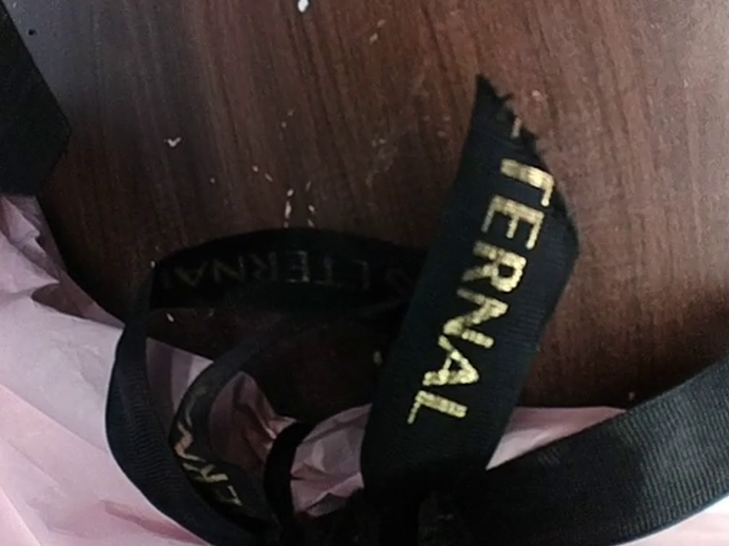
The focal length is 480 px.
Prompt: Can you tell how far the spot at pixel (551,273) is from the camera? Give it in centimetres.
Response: The spot at pixel (551,273) sits about 7.8cm away.

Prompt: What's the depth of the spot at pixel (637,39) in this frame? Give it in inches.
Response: 3.3in or so.

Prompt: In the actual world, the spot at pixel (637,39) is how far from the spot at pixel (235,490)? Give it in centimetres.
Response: About 12.9cm.

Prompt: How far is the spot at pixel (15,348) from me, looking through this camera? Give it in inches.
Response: Approximately 4.3in.

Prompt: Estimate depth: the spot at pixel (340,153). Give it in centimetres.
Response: Close to 12.5cm.

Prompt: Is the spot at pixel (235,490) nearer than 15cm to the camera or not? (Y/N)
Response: Y.

